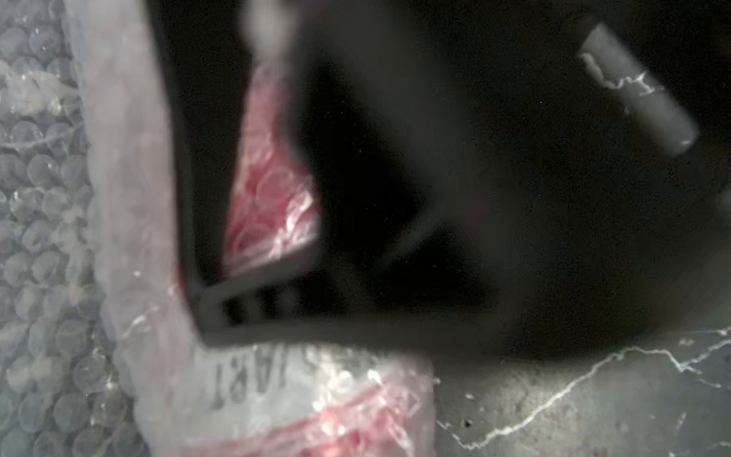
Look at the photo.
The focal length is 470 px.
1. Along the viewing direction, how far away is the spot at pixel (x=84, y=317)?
About 13.2 cm
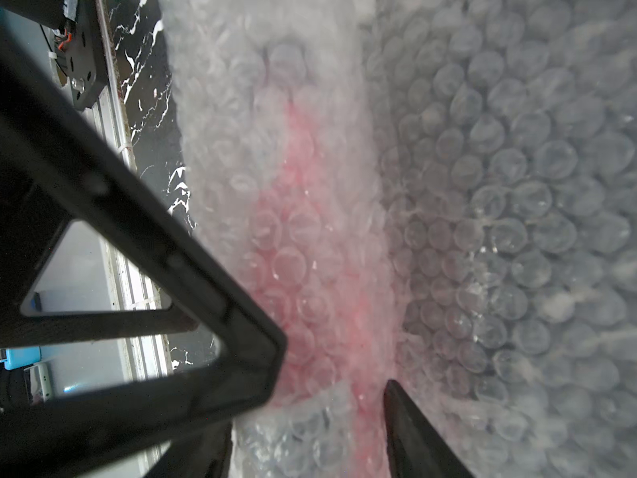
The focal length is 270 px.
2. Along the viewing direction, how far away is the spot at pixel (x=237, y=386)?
About 6.1 cm
